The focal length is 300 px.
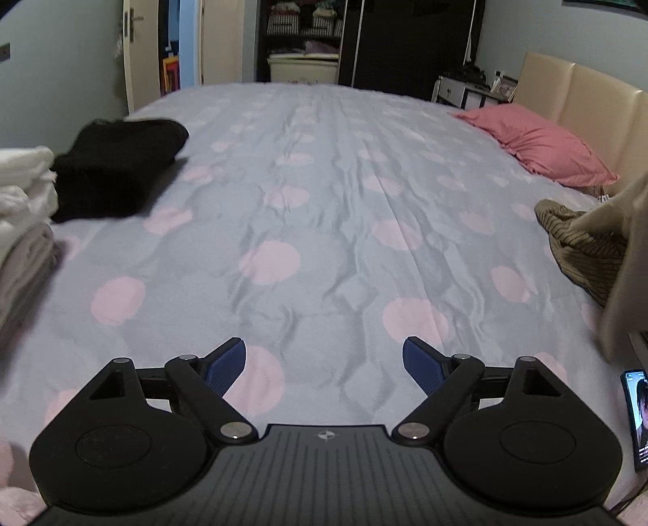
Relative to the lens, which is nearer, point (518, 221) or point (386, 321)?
point (386, 321)

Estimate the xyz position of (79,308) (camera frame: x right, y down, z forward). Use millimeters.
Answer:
(-294, 40, 272)

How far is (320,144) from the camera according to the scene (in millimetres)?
672

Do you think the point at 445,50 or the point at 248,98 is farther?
the point at 445,50

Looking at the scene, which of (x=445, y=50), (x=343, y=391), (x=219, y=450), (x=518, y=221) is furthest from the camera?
(x=445, y=50)

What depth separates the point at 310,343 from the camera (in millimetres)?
286

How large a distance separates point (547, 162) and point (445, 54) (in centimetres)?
188.1

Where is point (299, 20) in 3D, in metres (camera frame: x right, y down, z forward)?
(-0.227, -2.163, 1.905)

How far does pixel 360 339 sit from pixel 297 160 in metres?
0.42

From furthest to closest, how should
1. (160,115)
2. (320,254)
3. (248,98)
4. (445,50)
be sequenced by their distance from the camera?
1. (445,50)
2. (248,98)
3. (160,115)
4. (320,254)

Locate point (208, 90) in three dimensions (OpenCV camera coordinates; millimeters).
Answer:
(-579, -904, 1213)

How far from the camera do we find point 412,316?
0.32 m

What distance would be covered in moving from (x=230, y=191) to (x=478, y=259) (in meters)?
0.40

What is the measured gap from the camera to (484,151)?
2.855 ft

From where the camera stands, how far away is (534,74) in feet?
3.87

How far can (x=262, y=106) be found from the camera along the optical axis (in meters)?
0.94

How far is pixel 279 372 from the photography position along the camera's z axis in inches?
10.25

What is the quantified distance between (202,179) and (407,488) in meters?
0.55

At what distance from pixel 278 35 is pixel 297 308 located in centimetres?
269.3

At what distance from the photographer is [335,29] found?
195.1 cm

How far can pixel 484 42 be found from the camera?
5.822 feet

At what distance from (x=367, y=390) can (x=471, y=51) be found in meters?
2.92
